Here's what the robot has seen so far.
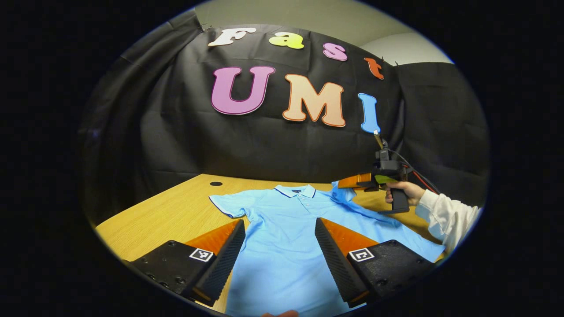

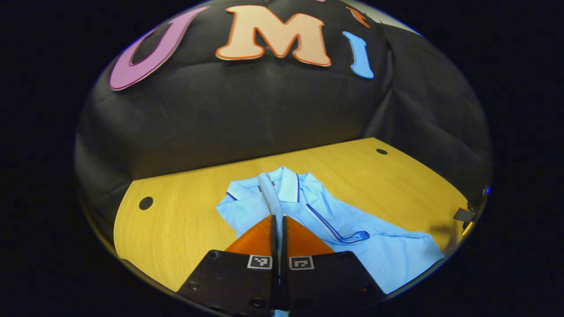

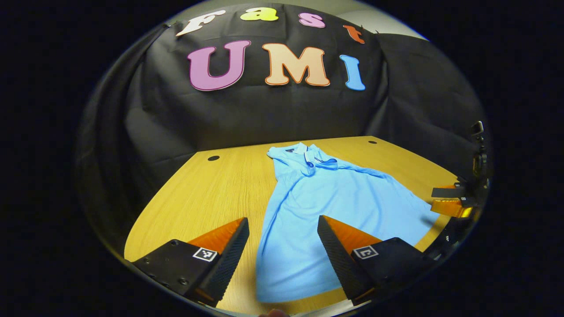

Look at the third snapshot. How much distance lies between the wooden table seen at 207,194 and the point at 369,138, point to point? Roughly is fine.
35 inches
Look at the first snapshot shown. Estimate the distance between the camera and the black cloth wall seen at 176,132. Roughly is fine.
22 inches
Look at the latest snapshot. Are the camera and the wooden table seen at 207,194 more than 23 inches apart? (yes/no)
No
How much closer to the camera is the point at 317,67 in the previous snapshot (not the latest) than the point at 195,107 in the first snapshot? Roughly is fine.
10 inches
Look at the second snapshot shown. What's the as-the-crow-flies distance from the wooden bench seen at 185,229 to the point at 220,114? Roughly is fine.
12 inches
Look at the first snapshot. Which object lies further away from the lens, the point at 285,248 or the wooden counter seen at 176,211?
The wooden counter seen at 176,211
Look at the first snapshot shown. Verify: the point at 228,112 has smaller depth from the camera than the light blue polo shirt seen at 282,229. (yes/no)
No
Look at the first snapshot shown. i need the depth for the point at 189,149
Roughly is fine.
24 inches
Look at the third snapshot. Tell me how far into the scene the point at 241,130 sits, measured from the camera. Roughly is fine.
26 inches
